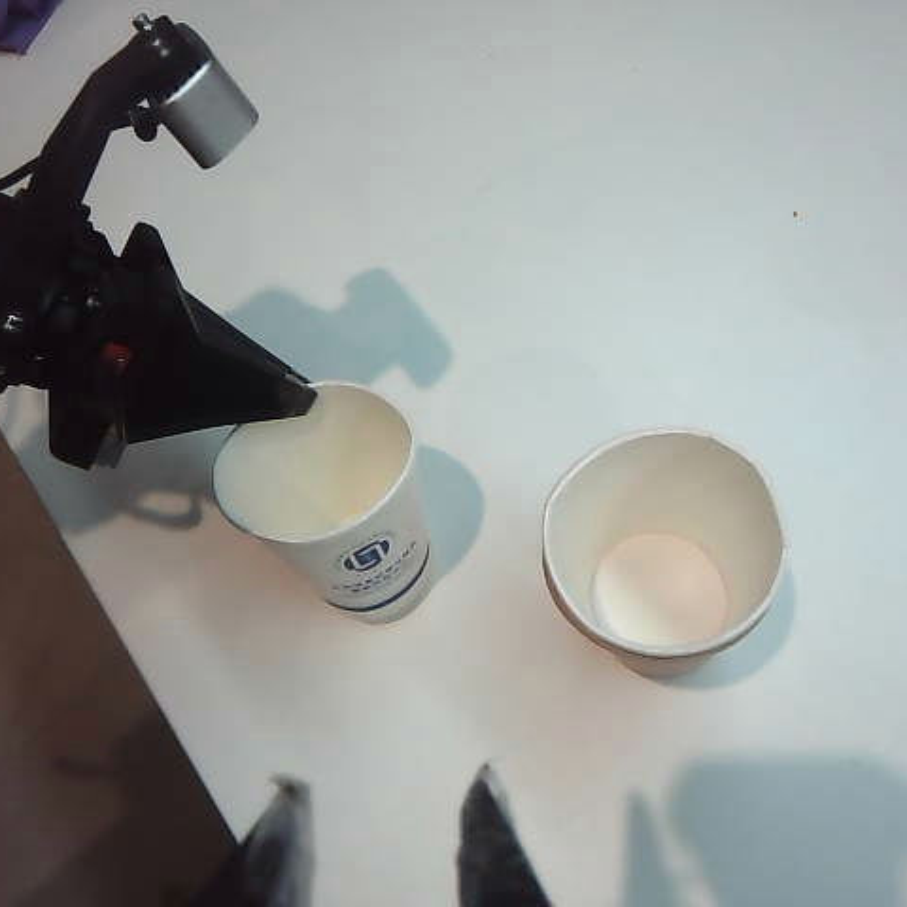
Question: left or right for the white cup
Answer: left

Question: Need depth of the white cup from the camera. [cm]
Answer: 35.6 centimeters

